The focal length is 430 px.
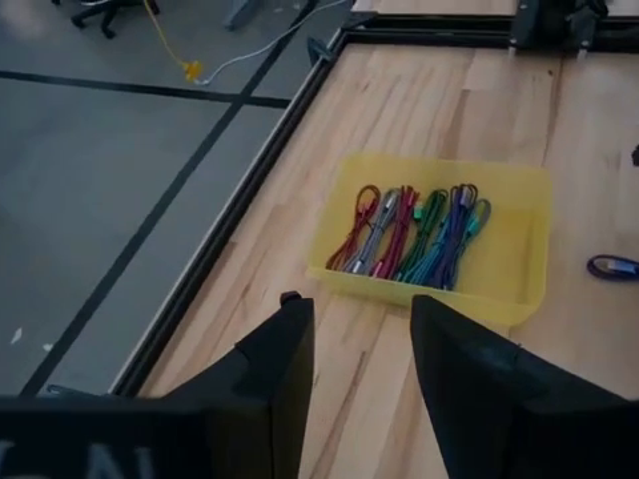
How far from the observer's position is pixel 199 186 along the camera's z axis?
6.861 ft

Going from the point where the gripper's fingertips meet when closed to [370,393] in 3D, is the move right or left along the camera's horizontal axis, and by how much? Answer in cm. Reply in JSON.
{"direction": "right", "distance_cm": 4.3}

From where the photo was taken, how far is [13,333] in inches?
71.33

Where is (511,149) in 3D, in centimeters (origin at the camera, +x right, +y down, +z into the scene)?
(27.9, -13.0, 61.7)

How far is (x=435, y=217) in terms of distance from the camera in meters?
0.56

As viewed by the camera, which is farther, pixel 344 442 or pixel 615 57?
pixel 615 57

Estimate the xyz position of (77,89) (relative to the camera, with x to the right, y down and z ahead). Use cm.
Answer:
(-161.7, -100.2, 291.1)

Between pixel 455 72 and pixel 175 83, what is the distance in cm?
236.8

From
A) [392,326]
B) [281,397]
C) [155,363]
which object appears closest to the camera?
[281,397]

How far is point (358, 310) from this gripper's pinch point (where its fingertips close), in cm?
41.9

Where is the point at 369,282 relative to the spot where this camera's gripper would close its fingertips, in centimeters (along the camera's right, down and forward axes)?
(4.6, 3.1, 39.6)

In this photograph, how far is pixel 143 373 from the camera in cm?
52.6

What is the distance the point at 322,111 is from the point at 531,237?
0.41 metres

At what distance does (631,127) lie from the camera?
593 millimetres

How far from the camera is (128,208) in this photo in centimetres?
211.7

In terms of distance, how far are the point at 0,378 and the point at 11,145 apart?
1632 millimetres

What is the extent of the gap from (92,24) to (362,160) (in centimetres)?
381.9

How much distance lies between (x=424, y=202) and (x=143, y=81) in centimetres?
273.1

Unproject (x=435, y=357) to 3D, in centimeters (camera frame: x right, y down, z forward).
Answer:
(2.4, 2.4, 8.8)

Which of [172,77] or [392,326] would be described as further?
[172,77]

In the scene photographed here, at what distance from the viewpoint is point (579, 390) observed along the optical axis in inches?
2.39

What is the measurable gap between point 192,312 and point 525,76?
0.64 m

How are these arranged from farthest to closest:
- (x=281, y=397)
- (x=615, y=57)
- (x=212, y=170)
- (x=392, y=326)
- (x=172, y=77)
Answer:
(x=172, y=77) → (x=212, y=170) → (x=615, y=57) → (x=392, y=326) → (x=281, y=397)

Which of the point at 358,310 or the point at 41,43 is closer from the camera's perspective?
the point at 358,310

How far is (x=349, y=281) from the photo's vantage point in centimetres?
52.0

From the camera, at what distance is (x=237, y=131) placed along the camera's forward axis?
90.25 inches

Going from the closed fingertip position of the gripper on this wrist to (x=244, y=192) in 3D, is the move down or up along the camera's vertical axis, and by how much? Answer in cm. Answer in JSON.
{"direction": "up", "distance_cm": 9.3}
